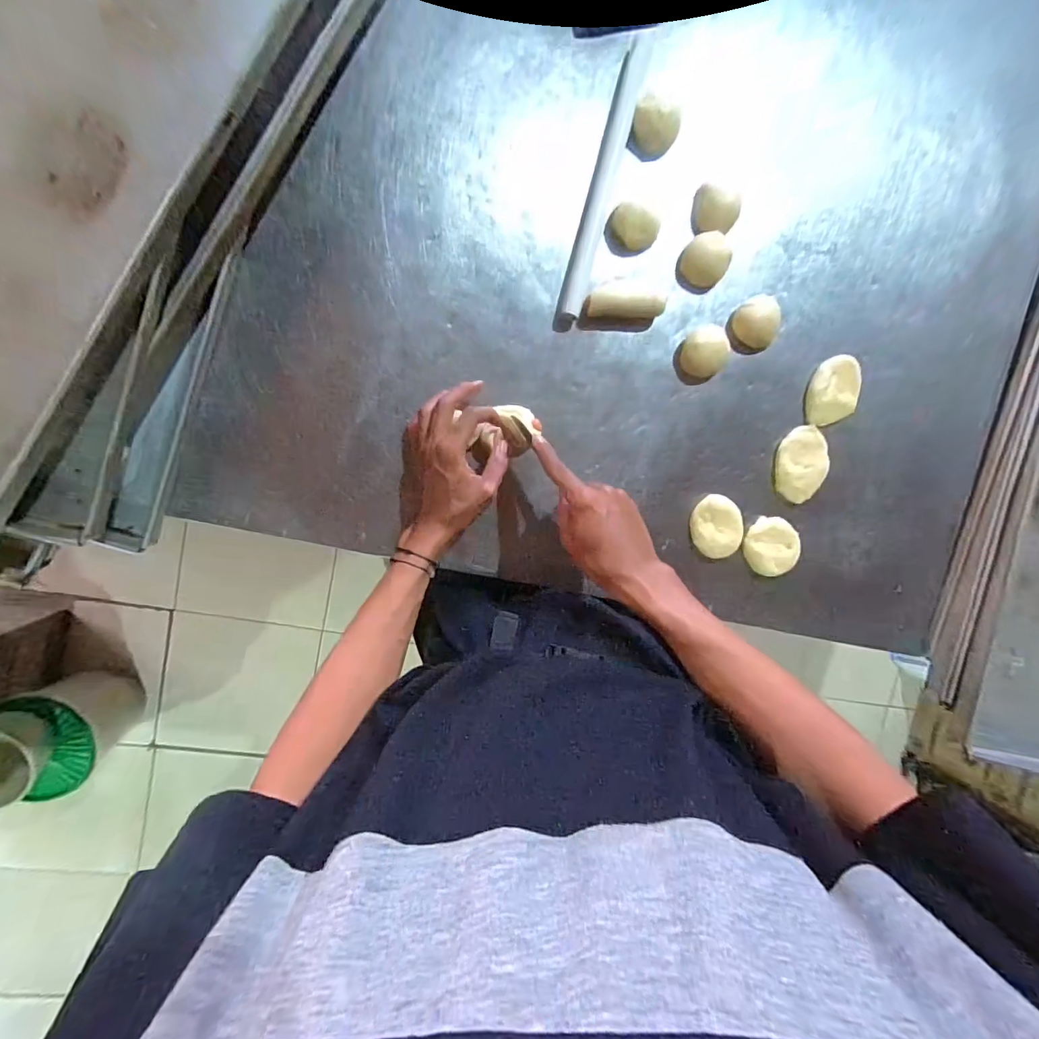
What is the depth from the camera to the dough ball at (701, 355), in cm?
53.4
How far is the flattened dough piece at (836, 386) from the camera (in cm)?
57.0
